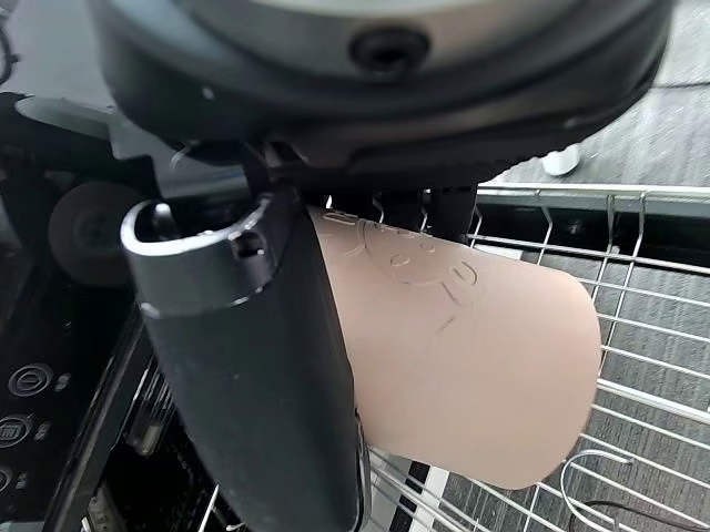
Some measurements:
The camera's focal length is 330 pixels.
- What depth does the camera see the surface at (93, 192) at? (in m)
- 0.15 meters
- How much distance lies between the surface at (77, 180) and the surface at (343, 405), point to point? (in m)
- 0.16 meters
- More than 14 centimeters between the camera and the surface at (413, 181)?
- nope
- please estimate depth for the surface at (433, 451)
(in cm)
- 10 centimeters
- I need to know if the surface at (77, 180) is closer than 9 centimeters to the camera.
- nope
